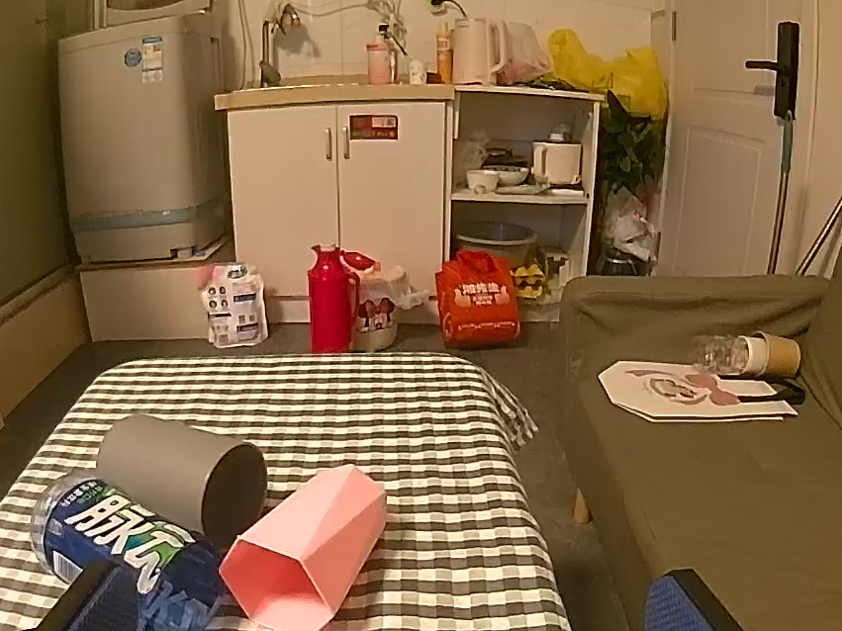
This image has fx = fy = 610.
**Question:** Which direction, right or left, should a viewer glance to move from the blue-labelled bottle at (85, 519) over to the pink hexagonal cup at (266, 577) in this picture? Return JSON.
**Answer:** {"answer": "right"}

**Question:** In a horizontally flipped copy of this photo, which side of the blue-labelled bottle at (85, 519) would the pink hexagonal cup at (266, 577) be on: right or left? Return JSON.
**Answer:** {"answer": "left"}

